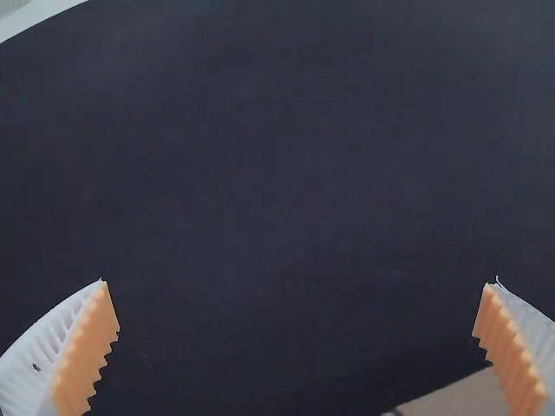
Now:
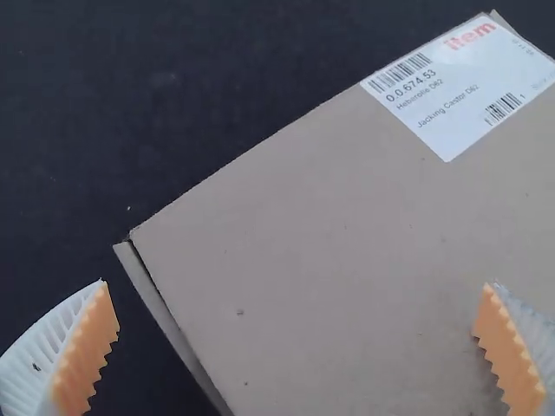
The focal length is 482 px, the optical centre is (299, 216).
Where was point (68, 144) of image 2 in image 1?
[299, 300]
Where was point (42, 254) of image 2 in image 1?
[258, 380]
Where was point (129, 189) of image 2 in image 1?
[349, 354]
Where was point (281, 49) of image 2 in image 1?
[478, 274]
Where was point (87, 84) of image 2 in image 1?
[321, 253]
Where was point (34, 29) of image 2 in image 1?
[266, 172]
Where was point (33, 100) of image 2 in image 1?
[266, 246]
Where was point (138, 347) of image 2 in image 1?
out of view
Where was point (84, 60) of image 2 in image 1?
[320, 229]
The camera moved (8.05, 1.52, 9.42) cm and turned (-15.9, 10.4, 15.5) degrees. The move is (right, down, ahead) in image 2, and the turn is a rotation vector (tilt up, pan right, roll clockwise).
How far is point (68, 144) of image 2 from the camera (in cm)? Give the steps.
Same point in image 1: (299, 300)
Lens distortion: too large to triangulate
Depth: about 25.6 cm
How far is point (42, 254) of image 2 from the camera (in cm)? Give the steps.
Same point in image 1: (258, 380)
Lens distortion: too large to triangulate
Depth: about 23.7 cm
